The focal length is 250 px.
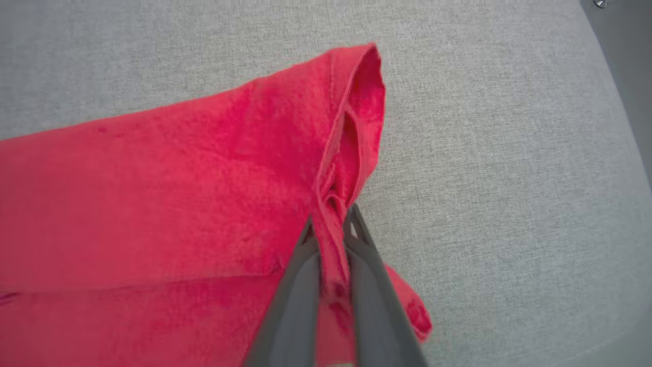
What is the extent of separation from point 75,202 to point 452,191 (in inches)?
7.90

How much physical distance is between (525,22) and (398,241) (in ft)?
0.595

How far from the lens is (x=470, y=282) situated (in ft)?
0.444

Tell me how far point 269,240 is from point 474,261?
0.112 metres

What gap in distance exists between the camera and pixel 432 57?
0.511ft

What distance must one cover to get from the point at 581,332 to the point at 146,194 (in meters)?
0.251

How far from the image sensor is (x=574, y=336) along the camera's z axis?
0.134m

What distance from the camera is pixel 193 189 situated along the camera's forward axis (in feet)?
0.412

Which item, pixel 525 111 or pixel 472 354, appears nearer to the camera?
pixel 472 354

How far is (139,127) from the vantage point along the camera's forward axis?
129mm

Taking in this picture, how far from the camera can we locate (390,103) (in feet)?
0.484

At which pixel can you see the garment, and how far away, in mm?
(178, 193), 125 mm

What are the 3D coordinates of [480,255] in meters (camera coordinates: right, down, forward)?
(0.086, 0.040, 0.138)

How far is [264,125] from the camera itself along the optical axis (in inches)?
5.00

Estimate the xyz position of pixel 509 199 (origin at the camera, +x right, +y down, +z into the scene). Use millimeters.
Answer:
(108, 10, 144)

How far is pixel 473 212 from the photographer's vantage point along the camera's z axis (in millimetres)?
141

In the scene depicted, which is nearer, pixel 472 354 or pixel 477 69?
pixel 472 354
